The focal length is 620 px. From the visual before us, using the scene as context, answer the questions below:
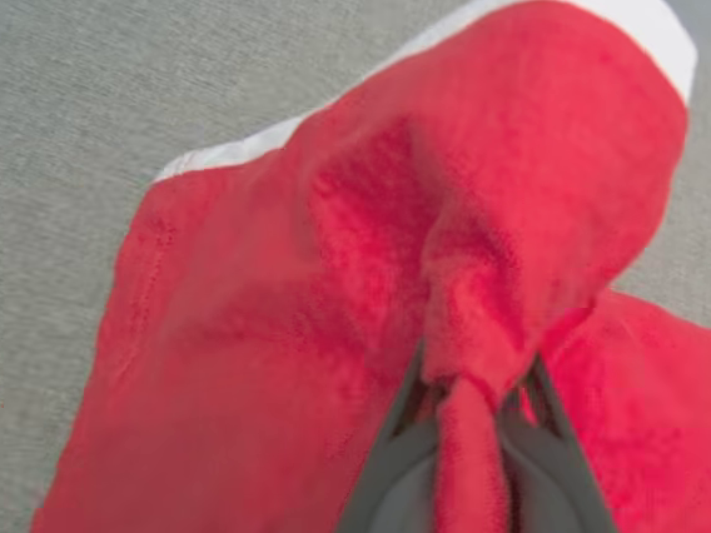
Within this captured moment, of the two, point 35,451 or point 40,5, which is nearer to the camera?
point 35,451

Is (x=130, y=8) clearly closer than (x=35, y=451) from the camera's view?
No

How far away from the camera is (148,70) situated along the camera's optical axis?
23.7 centimetres

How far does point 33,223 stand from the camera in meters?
0.210

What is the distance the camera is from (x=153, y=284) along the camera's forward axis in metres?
0.202

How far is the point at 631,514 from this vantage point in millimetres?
185

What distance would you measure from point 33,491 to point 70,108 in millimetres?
121

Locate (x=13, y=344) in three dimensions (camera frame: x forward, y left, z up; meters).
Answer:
(0.197, 0.097, -0.023)

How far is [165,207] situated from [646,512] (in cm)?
18.8

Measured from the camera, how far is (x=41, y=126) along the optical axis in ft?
0.727

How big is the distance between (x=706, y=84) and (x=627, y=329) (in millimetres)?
188

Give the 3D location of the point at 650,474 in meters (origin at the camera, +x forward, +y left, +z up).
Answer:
(0.188, -0.098, -0.070)

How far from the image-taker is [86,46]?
236mm

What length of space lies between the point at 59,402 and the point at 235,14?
154mm

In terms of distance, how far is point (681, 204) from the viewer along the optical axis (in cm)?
27.1

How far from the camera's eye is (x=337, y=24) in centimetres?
26.4

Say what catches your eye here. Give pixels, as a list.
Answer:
- garment [271,369]

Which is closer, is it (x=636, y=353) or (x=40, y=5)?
(x=636, y=353)
